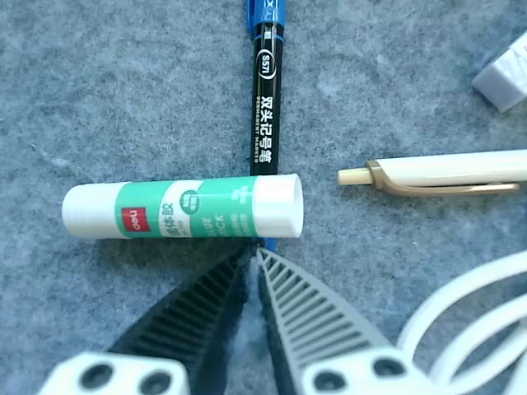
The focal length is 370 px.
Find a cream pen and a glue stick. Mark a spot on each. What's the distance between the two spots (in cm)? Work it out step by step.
Cream pen: at (445, 174), depth ≈ 12.7 cm
Glue stick: at (182, 211), depth ≈ 11.8 cm
Gap in the image plane ≈ 8.8 cm
Depth gap = 12.7 − 11.8 = 0.9 cm
Total distance = √(gap in the image plane² + depth gap²) = √(8.8² + 0.9²) = 8.8 cm
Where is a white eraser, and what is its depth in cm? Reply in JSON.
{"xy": [502, 78], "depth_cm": 12.8}
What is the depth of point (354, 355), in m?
0.08
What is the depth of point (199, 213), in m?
0.12
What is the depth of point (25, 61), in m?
0.16
